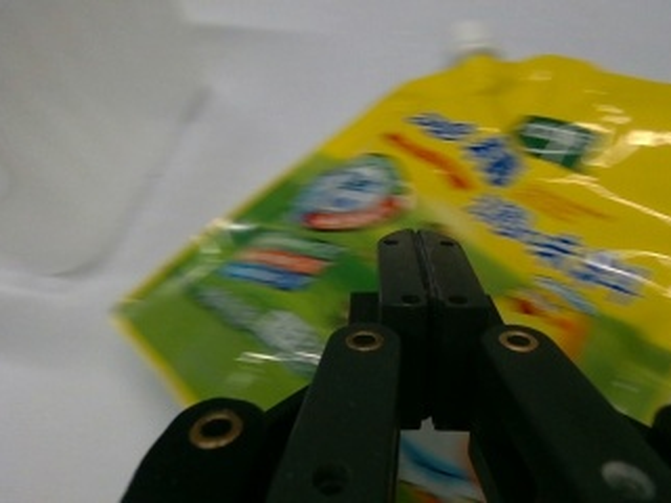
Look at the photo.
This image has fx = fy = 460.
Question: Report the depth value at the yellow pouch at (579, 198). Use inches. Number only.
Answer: 6.8

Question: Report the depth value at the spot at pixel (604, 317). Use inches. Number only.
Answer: 5.5

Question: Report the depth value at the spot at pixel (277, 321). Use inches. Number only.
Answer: 6.0

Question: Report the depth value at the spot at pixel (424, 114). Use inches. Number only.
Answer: 8.0

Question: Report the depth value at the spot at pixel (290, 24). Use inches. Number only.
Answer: 10.4

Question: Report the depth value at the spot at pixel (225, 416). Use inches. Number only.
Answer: 2.5

